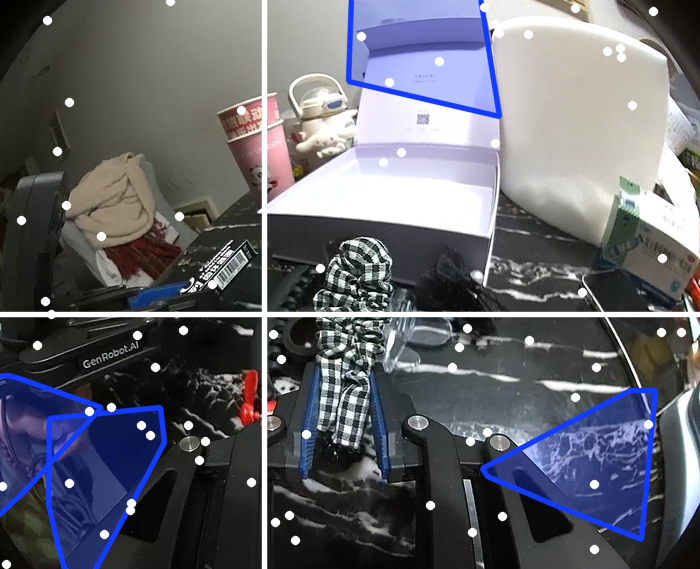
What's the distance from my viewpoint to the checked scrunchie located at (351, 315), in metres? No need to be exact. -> The depth is 0.11 m.
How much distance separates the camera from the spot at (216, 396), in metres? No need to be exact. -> It's roughly 0.18 m from the lens.
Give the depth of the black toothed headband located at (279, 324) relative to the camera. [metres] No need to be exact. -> Looks like 0.20 m.
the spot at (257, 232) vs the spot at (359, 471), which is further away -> That would be the spot at (257, 232).
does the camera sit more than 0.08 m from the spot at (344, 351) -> yes
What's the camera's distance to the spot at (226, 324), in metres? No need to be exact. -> It's 0.24 m away.
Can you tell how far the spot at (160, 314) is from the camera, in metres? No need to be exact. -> The camera is 0.13 m from the spot at (160, 314).
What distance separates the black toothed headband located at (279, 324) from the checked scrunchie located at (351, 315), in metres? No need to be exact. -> Best guess: 0.10 m.
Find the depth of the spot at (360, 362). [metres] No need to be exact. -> Estimated at 0.11 m.
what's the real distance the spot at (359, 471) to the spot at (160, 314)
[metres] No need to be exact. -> Somewhere around 0.15 m.
